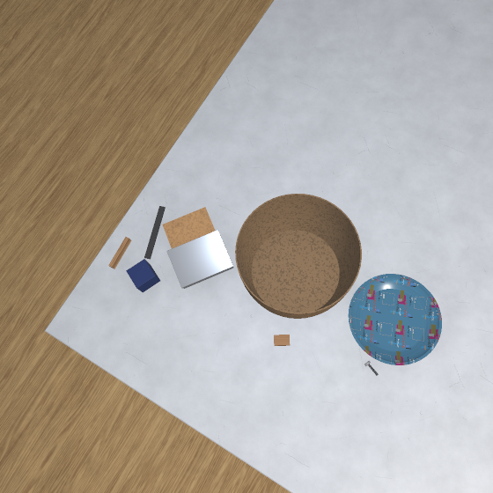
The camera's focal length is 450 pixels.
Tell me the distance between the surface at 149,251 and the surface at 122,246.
55 mm

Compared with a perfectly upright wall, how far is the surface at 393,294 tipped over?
90°

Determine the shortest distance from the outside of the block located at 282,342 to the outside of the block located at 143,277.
258 mm

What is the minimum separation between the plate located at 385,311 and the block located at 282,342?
116 mm

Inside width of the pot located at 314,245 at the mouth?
215 mm

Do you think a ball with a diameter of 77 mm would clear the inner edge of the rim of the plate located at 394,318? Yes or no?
yes

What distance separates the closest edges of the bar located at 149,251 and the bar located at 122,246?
39 mm

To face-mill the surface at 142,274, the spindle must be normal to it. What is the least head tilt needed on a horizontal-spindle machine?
90°

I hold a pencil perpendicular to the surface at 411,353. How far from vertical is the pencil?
31°

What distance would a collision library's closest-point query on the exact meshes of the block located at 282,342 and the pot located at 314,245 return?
34 mm

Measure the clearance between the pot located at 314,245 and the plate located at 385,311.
26 mm

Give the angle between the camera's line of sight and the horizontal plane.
72°

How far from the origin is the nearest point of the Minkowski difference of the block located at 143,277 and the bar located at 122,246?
42 mm

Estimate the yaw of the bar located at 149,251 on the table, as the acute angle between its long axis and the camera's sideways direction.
78°

